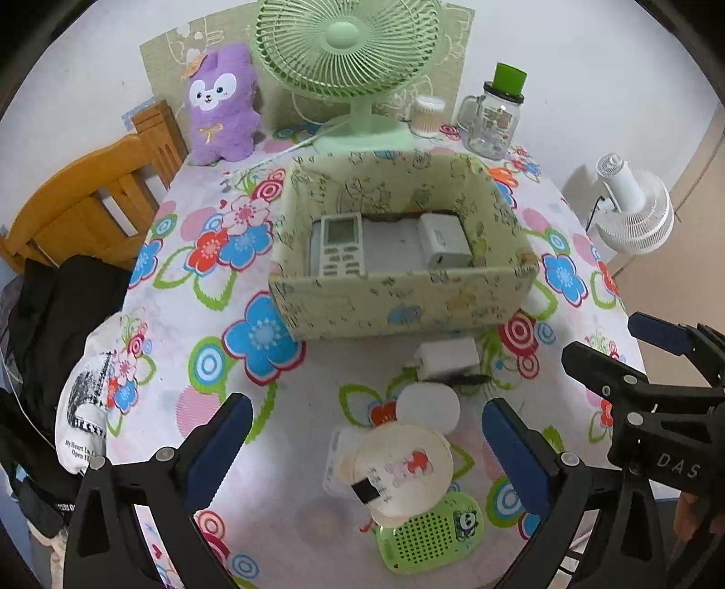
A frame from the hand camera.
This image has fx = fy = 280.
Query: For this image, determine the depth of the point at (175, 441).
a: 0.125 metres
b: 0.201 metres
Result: b
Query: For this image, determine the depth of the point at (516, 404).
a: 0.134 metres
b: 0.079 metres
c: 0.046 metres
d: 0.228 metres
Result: d
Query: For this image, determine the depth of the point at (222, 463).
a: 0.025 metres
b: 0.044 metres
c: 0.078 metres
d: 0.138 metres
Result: c
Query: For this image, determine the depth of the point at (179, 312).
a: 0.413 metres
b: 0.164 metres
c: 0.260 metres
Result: c
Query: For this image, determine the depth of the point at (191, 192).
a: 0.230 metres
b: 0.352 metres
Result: b
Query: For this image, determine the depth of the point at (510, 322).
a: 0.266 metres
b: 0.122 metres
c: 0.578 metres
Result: a
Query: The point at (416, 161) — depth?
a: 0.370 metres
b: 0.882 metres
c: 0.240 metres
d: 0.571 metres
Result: c
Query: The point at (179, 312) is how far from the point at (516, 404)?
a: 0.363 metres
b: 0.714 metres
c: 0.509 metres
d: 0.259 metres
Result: a
